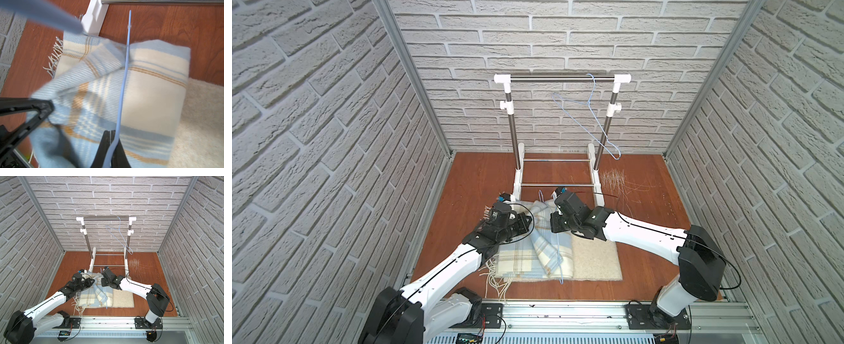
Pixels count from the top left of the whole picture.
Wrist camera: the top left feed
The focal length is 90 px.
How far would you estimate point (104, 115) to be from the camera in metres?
0.129

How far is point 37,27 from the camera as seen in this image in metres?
0.365

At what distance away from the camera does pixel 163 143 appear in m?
0.127

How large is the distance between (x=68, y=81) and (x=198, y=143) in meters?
0.216

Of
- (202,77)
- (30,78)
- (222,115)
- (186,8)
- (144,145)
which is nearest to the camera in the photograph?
(144,145)

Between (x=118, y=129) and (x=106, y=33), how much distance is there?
23.3 centimetres

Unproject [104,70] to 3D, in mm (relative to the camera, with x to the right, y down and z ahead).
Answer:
(-11, -17, 131)

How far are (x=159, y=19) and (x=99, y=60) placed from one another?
18.2 centimetres

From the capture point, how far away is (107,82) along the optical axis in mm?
133

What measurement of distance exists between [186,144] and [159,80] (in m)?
0.116

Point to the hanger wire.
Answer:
[123, 87]

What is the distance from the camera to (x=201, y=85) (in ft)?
0.528

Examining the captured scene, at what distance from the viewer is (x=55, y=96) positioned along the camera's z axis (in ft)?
0.383

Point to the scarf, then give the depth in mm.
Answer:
[149,94], 129 mm

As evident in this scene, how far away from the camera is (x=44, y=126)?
4.67 inches

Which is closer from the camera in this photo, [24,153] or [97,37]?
[97,37]

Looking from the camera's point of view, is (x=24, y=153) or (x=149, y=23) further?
(x=24, y=153)

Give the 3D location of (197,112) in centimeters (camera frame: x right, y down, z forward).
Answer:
(14.2, 4.4, 15.9)

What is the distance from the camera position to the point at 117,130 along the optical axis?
0.091 meters
